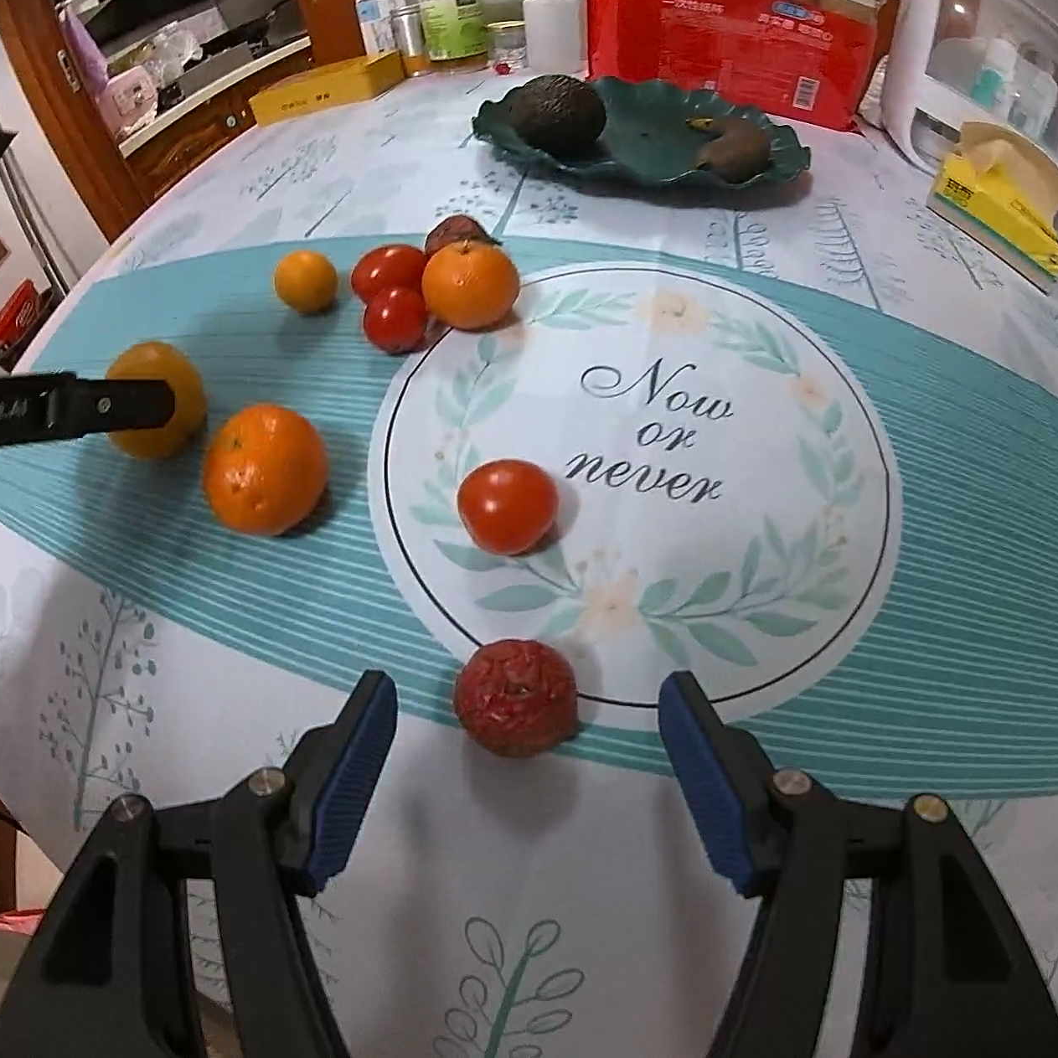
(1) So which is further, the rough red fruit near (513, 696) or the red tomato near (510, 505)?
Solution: red tomato
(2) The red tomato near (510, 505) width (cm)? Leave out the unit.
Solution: 2.9
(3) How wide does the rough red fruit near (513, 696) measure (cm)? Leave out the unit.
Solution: 3.1
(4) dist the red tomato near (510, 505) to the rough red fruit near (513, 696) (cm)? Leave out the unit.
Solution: 5.3
